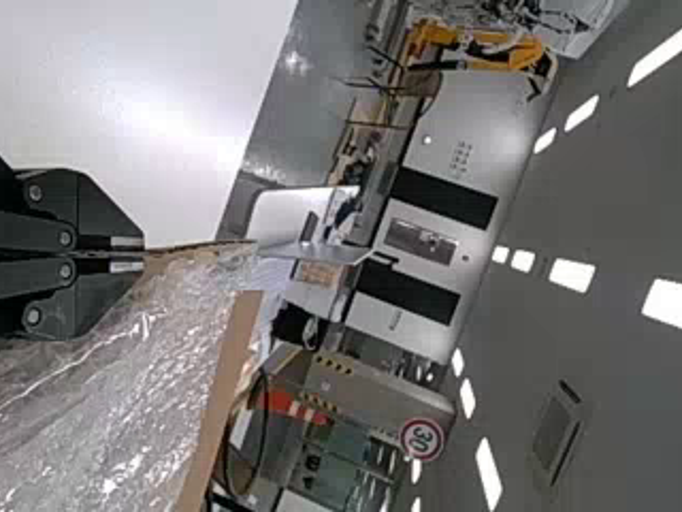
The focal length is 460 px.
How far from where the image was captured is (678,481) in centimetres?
241.3

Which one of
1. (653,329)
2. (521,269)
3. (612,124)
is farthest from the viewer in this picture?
(521,269)

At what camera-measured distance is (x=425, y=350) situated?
409.37 inches

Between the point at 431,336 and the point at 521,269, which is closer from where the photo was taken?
the point at 521,269

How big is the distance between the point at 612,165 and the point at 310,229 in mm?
4827

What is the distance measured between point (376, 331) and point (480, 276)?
2626mm

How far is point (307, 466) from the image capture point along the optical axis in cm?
1076.2

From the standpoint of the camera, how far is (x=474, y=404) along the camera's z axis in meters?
7.017

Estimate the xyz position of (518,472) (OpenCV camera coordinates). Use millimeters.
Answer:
(1692, 2064, 4417)

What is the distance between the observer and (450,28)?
5606mm

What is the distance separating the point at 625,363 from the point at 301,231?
9.884 feet

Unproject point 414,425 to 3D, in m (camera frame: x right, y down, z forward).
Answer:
(0.744, 1.723, 4.703)

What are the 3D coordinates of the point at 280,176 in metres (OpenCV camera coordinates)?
(-0.441, -0.580, 3.331)

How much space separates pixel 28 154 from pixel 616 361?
3980 mm

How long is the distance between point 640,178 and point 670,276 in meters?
1.469

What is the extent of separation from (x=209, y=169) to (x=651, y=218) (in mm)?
4235

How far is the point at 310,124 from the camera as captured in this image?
3.565 metres

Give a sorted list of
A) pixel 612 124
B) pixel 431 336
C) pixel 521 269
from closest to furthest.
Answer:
1. pixel 612 124
2. pixel 521 269
3. pixel 431 336

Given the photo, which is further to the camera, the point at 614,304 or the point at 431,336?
the point at 431,336

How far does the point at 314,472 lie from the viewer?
10.748 meters

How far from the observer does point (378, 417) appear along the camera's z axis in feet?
26.022

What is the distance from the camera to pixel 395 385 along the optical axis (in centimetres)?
806.1
